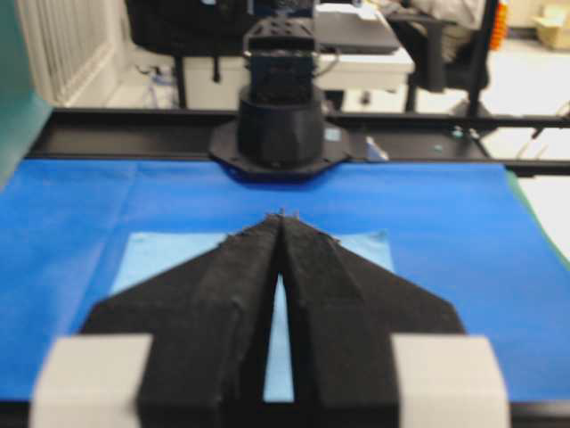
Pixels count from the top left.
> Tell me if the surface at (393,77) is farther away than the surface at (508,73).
No
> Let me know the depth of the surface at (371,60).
49.1 inches
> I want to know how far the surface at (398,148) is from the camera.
34.5 inches
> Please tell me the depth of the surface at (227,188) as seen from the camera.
30.5 inches
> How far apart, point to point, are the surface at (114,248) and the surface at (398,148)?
31.1 inches
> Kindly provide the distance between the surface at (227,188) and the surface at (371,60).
24.6 inches
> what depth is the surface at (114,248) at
5.1 inches
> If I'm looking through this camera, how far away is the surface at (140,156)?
33.5 inches
